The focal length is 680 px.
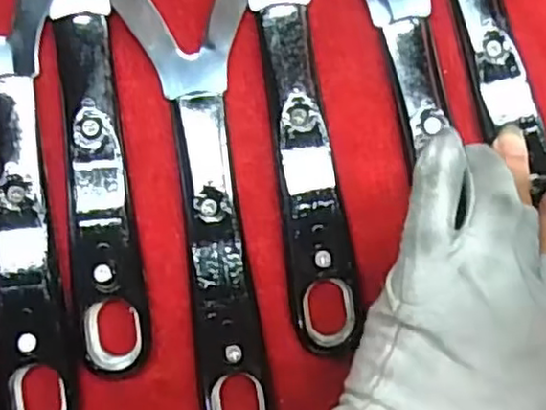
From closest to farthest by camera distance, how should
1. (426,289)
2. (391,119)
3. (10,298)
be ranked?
(426,289)
(10,298)
(391,119)

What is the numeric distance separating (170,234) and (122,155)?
40 mm

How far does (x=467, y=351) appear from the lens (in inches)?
8.96

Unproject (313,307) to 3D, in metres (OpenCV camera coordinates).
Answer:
(0.018, 0.044, 0.296)

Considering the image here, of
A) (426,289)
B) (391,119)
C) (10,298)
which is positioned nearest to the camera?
(426,289)

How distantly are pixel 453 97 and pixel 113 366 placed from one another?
0.609ft

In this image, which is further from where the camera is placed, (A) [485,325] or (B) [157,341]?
(B) [157,341]

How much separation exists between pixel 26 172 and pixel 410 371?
167 millimetres

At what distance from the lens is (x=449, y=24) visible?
0.983 feet

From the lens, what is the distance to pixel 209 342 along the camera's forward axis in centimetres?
28.2

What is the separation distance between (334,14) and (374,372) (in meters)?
0.153

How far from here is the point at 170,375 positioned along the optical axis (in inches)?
11.47

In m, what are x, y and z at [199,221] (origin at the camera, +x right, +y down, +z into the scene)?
(-0.030, 0.007, 0.280)

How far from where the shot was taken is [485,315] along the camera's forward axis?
0.227 meters

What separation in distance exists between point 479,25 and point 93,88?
167 millimetres

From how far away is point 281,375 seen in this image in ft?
0.971

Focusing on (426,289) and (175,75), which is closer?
(426,289)

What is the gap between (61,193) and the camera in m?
0.282

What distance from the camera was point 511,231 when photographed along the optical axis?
23.5cm

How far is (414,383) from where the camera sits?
0.229 meters

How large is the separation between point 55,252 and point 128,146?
53 millimetres

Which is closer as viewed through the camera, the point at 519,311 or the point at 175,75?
the point at 519,311

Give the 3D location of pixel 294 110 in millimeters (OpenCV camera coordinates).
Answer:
(9, -40, 284)
